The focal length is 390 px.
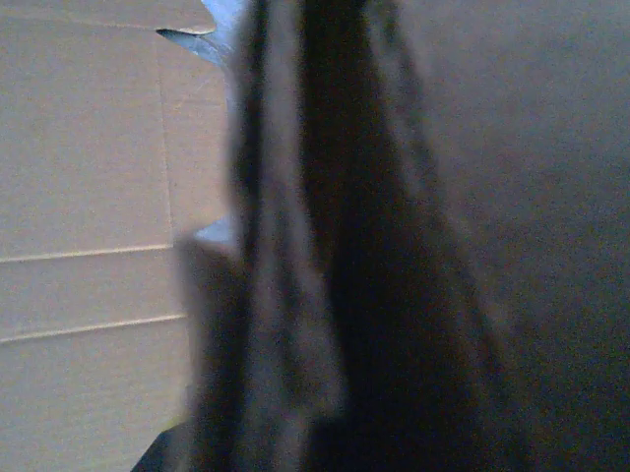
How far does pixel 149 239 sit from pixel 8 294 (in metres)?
0.093

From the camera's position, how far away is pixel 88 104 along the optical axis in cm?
27.2

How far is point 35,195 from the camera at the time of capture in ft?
0.850

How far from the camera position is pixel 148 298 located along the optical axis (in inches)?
10.85

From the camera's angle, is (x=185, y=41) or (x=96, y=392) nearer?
(x=96, y=392)

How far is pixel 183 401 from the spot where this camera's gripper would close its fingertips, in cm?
22.6

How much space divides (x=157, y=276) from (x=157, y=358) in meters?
0.058

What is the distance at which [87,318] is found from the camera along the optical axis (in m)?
0.263

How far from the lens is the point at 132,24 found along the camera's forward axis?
0.933 ft

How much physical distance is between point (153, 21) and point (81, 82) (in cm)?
7.1

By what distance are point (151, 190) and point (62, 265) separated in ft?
0.254

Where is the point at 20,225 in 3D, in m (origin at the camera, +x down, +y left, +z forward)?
(-0.007, 0.200, 0.255)

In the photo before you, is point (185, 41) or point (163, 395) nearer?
point (163, 395)

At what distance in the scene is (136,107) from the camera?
28.1 cm

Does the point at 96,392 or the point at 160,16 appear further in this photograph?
the point at 160,16

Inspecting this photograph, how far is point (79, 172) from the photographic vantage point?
26.8 cm

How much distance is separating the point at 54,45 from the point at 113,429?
27.1 cm

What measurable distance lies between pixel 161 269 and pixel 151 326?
4.1cm

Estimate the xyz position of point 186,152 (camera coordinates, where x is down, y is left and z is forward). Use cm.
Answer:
(-6.3, 10.0, 29.0)

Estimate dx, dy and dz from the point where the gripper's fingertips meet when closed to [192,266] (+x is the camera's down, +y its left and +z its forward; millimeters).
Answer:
(-12, 96, 193)

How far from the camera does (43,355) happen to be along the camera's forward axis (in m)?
0.255

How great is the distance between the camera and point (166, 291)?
0.280 meters

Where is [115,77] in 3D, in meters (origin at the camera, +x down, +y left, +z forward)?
(-0.116, 0.149, 0.279)

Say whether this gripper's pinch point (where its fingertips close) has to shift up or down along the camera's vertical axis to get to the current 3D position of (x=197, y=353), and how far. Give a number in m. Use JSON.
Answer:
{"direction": "down", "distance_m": 0.051}
